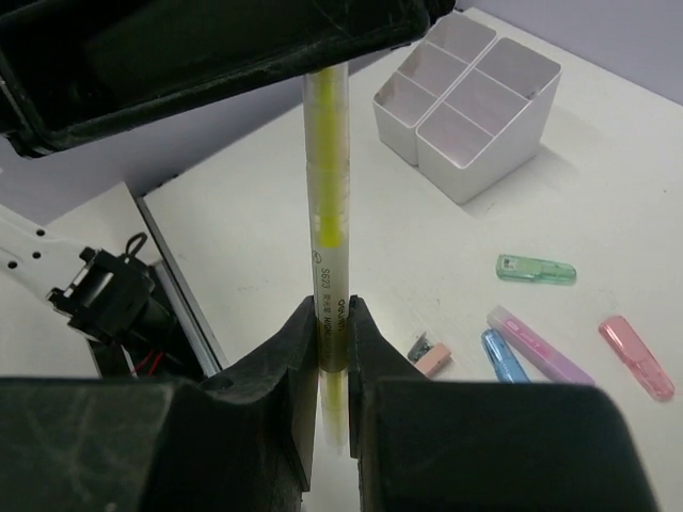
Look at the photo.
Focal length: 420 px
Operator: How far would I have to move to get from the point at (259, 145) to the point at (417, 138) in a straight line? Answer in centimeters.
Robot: ~27.6cm
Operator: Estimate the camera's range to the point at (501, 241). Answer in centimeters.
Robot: ~51.4cm
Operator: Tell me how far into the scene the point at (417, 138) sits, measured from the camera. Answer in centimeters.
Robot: ~54.2cm
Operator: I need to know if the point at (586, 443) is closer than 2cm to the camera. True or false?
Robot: False
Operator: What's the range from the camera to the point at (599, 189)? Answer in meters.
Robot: ~0.530m
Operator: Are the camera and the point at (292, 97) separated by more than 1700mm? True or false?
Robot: False
